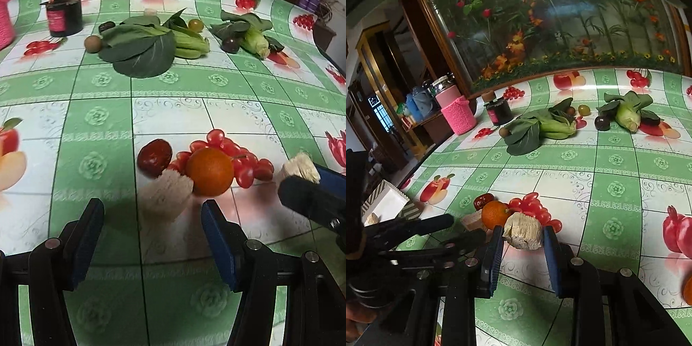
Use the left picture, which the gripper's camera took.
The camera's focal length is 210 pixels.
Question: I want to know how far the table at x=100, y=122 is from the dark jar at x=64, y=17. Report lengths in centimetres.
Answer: Approximately 20.9cm.

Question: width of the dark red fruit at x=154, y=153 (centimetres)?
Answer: Approximately 2.7cm.

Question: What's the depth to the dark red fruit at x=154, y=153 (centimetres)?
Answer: Approximately 13.8cm.

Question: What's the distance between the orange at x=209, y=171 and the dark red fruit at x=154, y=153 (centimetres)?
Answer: Approximately 3.8cm.

